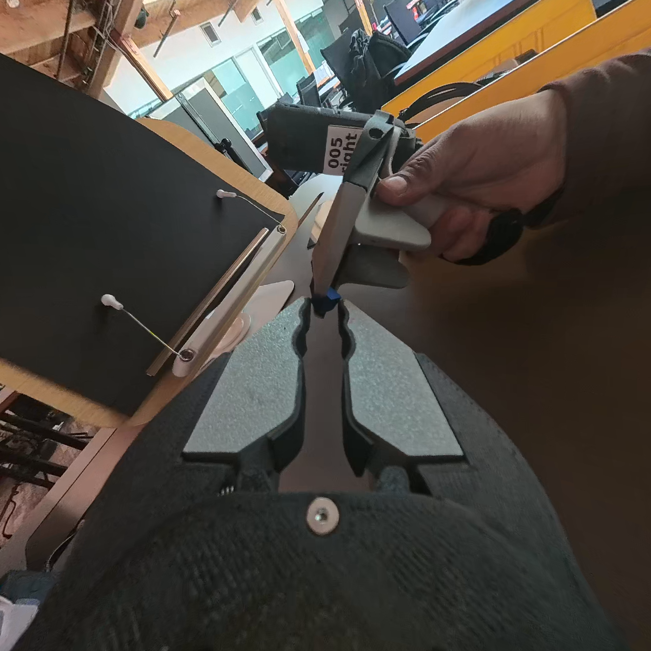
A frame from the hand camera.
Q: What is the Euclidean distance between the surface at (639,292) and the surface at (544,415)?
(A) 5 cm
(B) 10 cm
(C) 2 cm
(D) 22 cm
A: B
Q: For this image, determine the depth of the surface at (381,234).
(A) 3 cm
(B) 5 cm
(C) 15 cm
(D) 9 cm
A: C
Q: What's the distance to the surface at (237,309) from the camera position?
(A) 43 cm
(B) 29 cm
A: B
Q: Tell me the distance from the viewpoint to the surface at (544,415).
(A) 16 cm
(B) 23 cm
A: A
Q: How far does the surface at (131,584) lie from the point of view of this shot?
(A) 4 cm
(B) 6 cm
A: A
